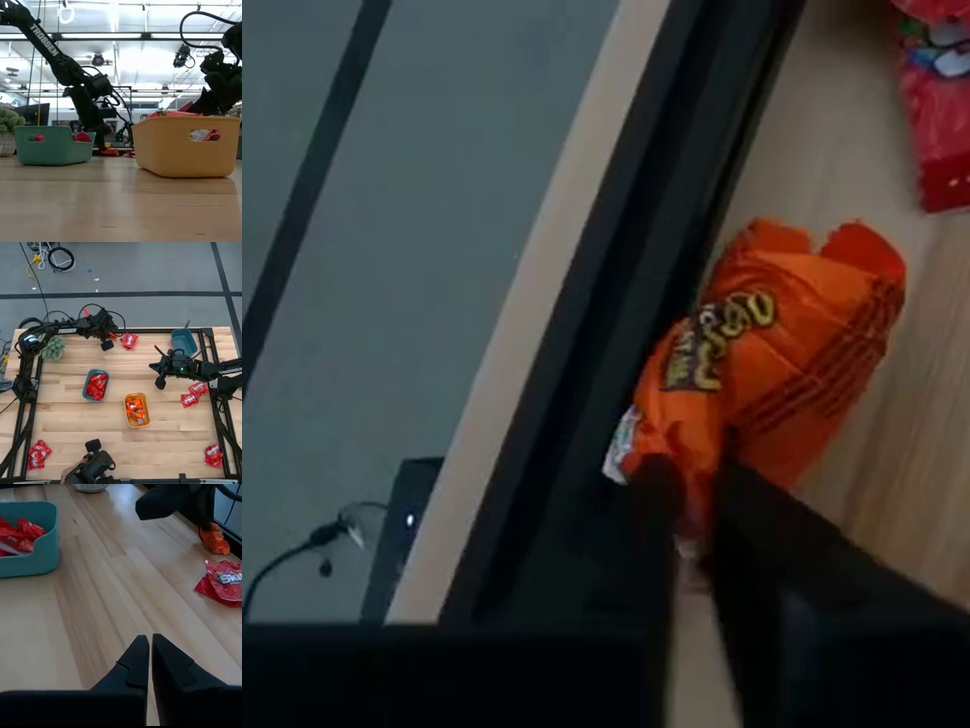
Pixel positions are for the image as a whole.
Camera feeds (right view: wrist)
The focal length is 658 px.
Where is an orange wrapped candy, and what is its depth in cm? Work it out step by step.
Pixel: (787, 345)
Edges: (684, 318), (837, 427)
Size in pixels = √((837 − 684)² + (427 − 318)²) = 188 px
Physical size ≈ 3.1 cm
Distance from the camera = focal length × physical size / size in pixels = 658 × 3.1 / 188 = 10.8 cm
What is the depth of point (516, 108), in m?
1.157
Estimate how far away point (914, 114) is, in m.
0.117
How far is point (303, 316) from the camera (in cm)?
124.8
